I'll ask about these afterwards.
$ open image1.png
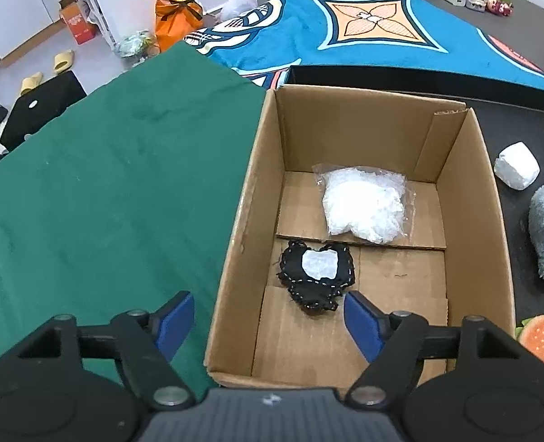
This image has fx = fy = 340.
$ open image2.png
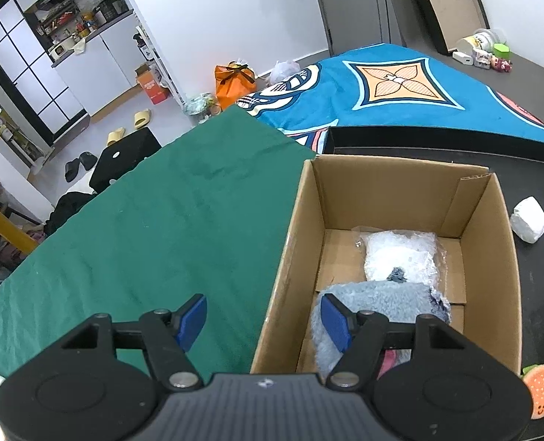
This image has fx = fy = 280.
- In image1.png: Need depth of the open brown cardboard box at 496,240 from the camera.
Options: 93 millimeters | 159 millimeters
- 159 millimeters
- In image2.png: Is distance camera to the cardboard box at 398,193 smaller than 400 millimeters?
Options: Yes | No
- Yes
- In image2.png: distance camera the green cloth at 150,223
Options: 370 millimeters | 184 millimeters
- 370 millimeters
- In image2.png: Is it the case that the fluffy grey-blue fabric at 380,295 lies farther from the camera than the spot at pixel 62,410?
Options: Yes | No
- Yes
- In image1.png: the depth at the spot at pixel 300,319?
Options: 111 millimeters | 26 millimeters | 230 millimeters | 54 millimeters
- 230 millimeters
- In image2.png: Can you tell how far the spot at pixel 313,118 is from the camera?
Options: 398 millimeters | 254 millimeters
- 398 millimeters
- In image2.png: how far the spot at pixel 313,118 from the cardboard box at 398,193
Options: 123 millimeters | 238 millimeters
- 238 millimeters
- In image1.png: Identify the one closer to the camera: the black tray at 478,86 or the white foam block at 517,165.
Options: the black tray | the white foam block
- the white foam block
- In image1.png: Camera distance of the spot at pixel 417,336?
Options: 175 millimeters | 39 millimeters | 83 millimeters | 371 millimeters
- 83 millimeters
